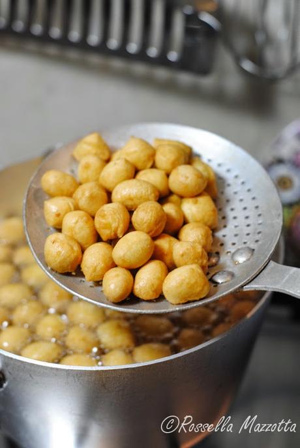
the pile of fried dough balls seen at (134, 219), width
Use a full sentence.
Edge to edge, the pile of fried dough balls seen at (134, 219) spans 9.2 centimeters.
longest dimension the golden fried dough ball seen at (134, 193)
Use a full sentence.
The longest measurement of the golden fried dough ball seen at (134, 193) is around 2.4 centimeters.
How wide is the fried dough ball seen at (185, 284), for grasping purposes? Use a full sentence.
Edge to edge, the fried dough ball seen at (185, 284) spans 2.2 centimeters.
